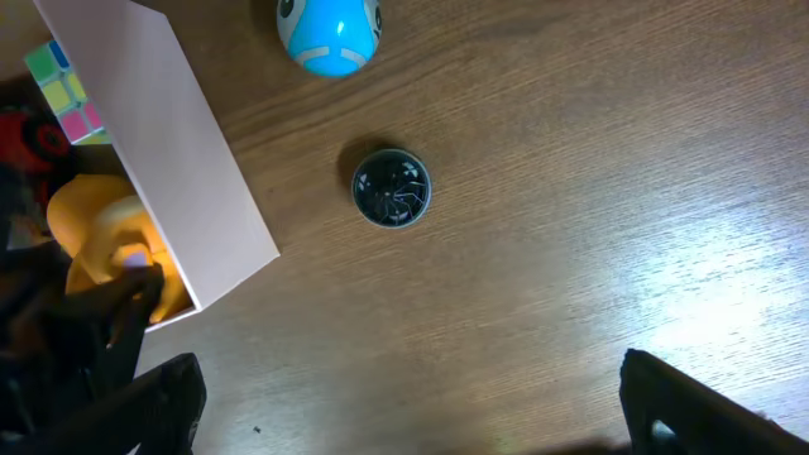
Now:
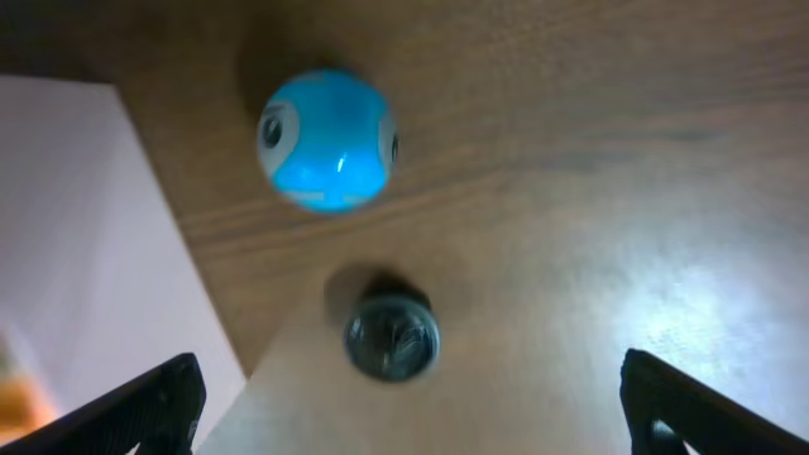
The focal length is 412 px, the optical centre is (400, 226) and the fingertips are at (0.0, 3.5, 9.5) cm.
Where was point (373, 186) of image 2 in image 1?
[366, 46]
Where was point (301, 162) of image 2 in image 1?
[309, 23]
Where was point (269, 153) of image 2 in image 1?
[285, 24]
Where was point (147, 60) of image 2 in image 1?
out of view
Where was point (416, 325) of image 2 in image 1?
[409, 169]
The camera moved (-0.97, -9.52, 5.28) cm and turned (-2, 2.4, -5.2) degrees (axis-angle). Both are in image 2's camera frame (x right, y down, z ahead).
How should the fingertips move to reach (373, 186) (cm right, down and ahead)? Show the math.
In image 1: (366, 46)
Lens distortion: small
With the camera's turn undone = (366, 46) rotated by (2, -2.4, 5.2) degrees = (365, 25)
Parallax in y = 25 - 186 = -161 px
Pixels from centre = 25 - 226 = -201 px
Depth = (focal length · move down - pixels from centre · move ahead) / parallax = (412 · (-9.52) - (-201) · 5.28) / (-161) = (-3922.24 - (-1061.28)) / (-161) = -2860.96 / (-161) = 17.8 cm
Right of the camera = (x - centre x) · depth / focal length = (373 - 400) · 17.8 / 412 = -1.2 cm
Down from the camera = (y - centre y) · depth / focal length = (186 - 226) · 17.8 / 412 = -1.7 cm
Offset = (right, down, depth) - fingertips = (-1.2, -1.7, 17.8) - (0.0, 3.5, 9.5) = (-1.2, -5.2, 8.3) cm
Between the fingers? no
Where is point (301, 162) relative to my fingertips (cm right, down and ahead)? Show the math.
In image 1: (309, 23)
Lens distortion: small
With the camera's turn undone = (309, 23) rotated by (2, -2.4, 5.2) degrees = (309, -6)
Parallax in y = -6 - 162 = -168 px
Pixels from centre = -6 - 226 = -232 px
Depth = (focal length · move down - pixels from centre · move ahead) / parallax = (412 · (-9.52) - (-232) · 5.28) / (-168) = (-3922.24 - (-1224.96)) / (-168) = -2697.28 / (-168) = 16.1 cm
Right of the camera = (x - centre x) · depth / focal length = (301 - 400) · 16.1 / 412 = -3.9 cm
Down from the camera = (y - centre y) · depth / focal length = (162 - 226) · 16.1 / 412 = -2.5 cm
Offset = (right, down, depth) - fingertips = (-3.9, -2.5, 16.1) - (0.0, 3.5, 9.5) = (-3.9, -6.0, 6.6) cm
Between the fingers? no
